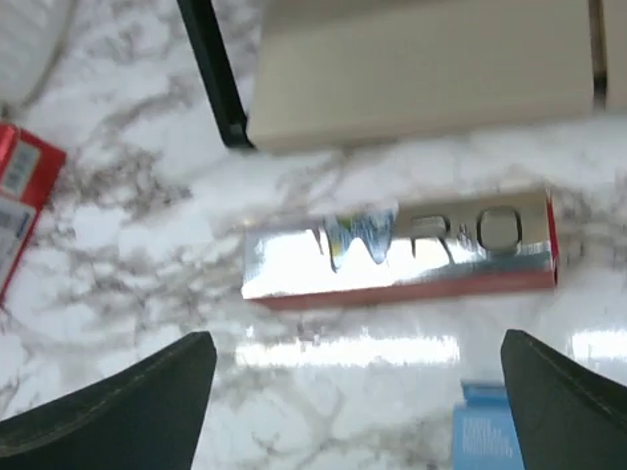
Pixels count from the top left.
### Tell the distance of the fingers tips to the red carton at 5,186. I need it in millimetres.
The red carton at 5,186 is 425 millimetres away.

